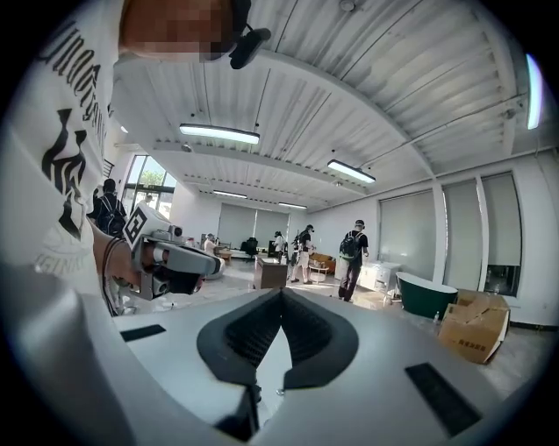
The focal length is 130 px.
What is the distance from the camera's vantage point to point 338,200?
467.5cm

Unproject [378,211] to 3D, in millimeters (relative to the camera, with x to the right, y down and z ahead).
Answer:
(2932, -344, 3383)

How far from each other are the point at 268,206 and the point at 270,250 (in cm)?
178.4

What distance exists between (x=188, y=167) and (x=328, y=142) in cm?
380.7

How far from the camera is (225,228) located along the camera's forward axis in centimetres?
515.2

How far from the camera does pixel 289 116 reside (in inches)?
64.61

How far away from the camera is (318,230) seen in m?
5.716

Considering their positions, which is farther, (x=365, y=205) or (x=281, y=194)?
(x=281, y=194)

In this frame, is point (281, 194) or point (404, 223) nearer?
point (404, 223)

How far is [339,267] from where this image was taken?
4.314 meters

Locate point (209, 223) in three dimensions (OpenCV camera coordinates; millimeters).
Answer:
(-2883, -3, 5093)

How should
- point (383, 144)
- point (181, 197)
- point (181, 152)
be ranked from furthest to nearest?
point (181, 197) > point (181, 152) > point (383, 144)

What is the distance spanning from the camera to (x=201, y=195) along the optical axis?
198.92 inches

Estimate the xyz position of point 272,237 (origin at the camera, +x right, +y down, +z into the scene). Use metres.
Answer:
(-0.290, 0.619, 5.444)

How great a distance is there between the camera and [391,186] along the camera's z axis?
9.183 feet

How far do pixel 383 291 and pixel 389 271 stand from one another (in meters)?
0.518

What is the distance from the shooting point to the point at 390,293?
2.442m

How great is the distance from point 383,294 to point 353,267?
1.517 metres

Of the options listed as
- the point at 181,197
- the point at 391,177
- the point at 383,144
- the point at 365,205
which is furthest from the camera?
the point at 181,197

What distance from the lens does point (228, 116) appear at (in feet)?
5.455

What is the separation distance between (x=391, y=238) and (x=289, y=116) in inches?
147.91

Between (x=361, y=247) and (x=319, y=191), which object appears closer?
(x=361, y=247)

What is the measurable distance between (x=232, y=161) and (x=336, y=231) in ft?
13.812
